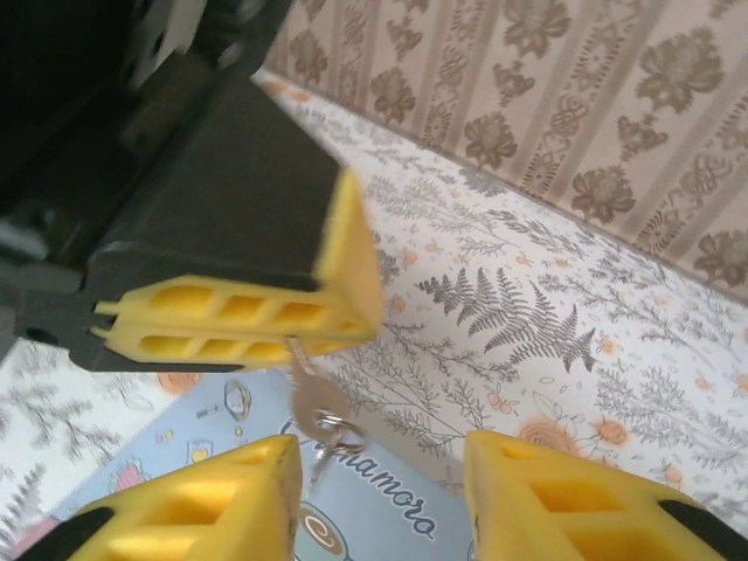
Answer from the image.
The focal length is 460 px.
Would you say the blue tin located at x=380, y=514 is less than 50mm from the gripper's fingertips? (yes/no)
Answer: no
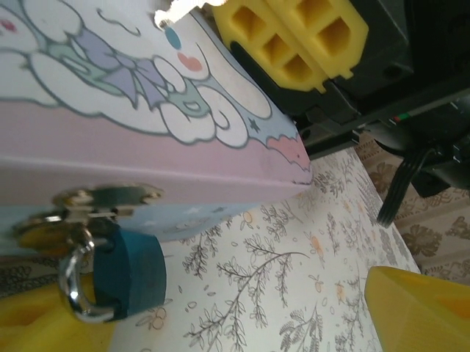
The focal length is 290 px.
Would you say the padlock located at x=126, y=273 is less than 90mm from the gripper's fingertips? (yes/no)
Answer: yes
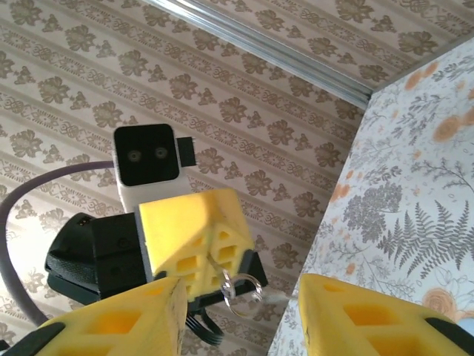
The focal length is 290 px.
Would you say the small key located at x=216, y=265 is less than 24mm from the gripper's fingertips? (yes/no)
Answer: no
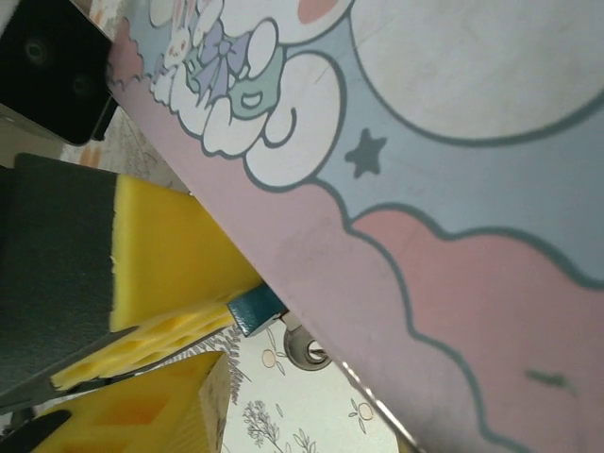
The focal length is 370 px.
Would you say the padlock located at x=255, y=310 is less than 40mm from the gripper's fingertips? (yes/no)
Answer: yes
